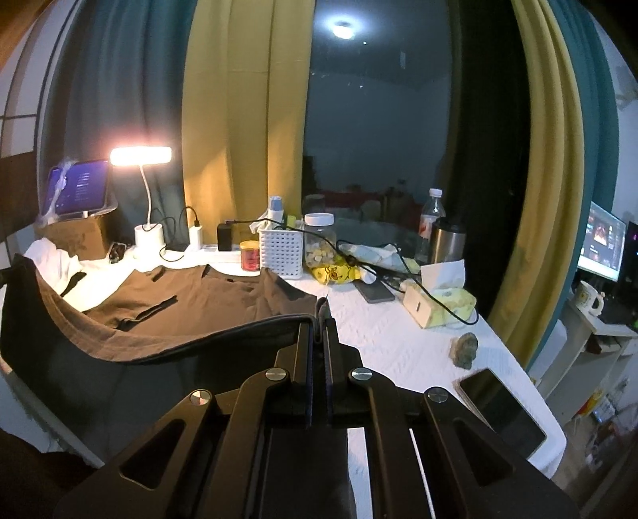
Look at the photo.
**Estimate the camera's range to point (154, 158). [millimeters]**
439 mm

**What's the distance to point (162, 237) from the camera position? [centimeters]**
62.2 cm

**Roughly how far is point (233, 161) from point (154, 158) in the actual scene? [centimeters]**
20.0 cm

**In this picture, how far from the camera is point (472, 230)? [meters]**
0.739 m

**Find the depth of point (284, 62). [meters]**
0.406 m

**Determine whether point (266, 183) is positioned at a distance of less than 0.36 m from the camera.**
no

